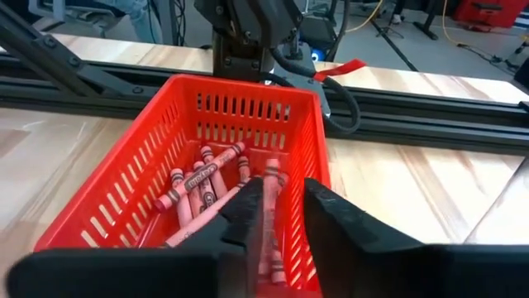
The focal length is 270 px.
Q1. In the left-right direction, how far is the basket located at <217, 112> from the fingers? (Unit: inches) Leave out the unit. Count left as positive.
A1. 1.8

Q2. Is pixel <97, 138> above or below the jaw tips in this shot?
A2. above

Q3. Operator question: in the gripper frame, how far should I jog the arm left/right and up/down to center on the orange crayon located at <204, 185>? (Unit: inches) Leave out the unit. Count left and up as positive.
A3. 1.9, -1.3

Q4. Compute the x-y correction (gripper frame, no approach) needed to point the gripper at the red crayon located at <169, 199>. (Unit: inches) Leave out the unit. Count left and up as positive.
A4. 2.7, -1.3

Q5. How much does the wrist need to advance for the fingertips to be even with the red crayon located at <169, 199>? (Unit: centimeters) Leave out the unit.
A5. 4.9

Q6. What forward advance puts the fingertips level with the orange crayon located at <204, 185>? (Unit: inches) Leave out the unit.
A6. 2.6

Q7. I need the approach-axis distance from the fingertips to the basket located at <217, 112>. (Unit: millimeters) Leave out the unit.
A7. 116

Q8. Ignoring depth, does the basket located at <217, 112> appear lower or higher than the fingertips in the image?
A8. higher

